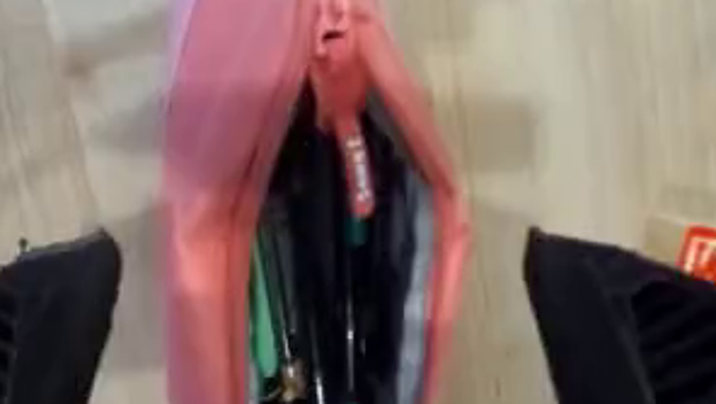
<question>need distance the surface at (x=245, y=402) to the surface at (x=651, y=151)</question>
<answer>Roughly 0.212 metres.</answer>
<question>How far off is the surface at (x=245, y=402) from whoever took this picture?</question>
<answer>Roughly 0.295 metres.</answer>
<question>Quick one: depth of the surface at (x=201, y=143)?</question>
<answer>Roughly 0.296 metres.</answer>
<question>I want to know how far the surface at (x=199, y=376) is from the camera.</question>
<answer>Roughly 0.312 metres.</answer>
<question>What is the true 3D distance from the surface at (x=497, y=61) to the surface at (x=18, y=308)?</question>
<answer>Roughly 0.263 metres.</answer>
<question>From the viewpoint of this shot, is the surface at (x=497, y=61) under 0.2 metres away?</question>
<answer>Nope.</answer>
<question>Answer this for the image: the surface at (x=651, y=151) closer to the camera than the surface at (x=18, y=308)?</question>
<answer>Nope.</answer>
